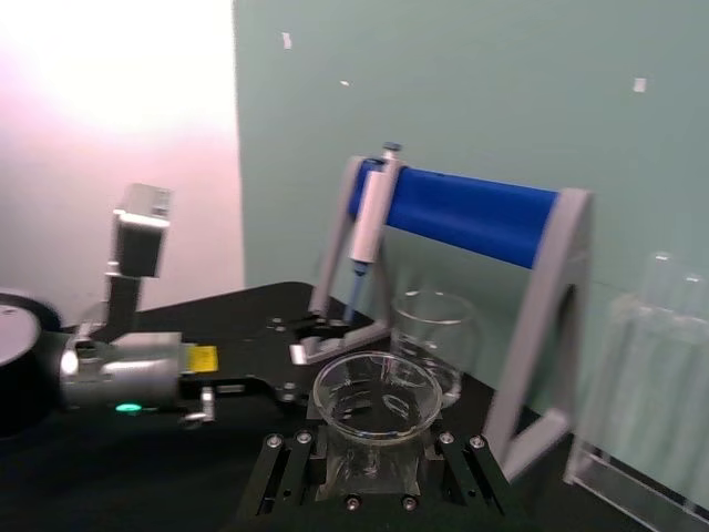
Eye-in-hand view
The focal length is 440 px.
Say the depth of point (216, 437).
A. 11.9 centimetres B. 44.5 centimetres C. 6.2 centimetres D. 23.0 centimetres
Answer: B
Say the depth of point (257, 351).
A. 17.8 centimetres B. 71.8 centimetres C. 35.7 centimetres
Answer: C
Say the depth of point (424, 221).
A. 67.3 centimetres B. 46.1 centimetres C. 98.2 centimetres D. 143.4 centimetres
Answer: B
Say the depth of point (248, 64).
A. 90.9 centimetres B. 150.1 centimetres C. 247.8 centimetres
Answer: A
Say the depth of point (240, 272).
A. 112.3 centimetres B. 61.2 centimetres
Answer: A
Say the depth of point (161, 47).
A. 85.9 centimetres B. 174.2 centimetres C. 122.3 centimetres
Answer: A
